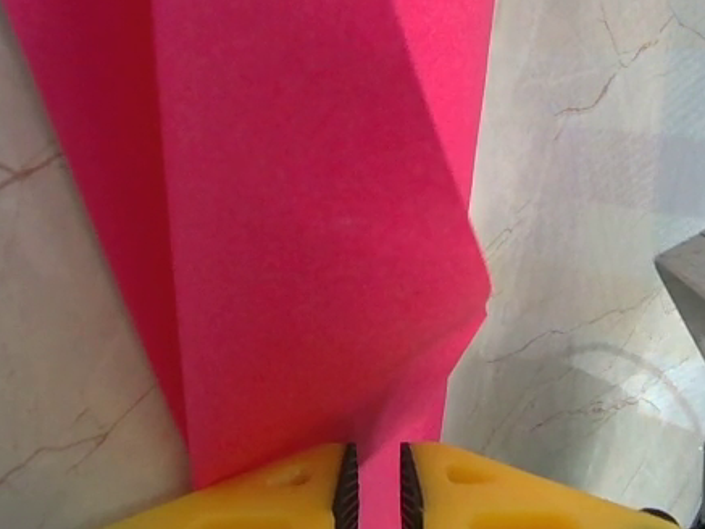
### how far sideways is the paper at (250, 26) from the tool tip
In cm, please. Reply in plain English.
I need to move sideways to line up with the paper at (250, 26), and the move is 1.4 cm left.

